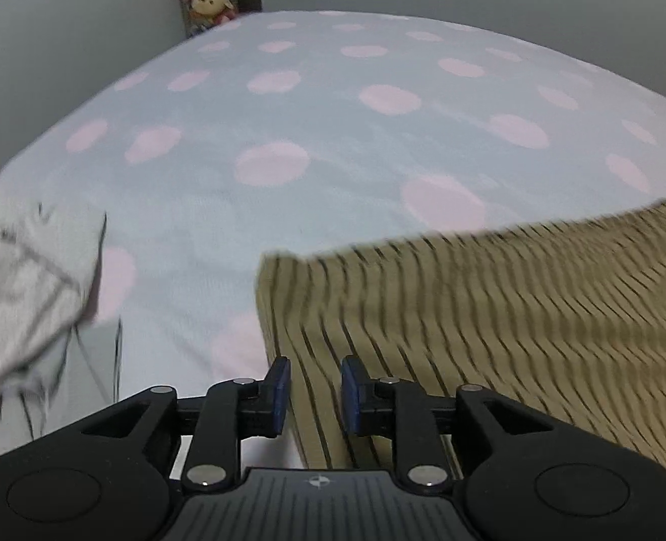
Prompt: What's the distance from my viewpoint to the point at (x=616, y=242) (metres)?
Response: It's roughly 0.22 metres from the lens.

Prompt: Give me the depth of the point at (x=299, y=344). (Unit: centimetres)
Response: About 19 centimetres from the camera.

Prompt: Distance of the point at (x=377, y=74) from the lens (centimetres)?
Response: Its depth is about 45 centimetres.

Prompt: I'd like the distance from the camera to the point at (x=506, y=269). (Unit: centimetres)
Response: 21 centimetres or so.

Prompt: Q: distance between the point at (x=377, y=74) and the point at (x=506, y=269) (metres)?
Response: Around 0.36 metres, point to point.

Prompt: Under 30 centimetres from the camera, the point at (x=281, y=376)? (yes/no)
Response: Yes

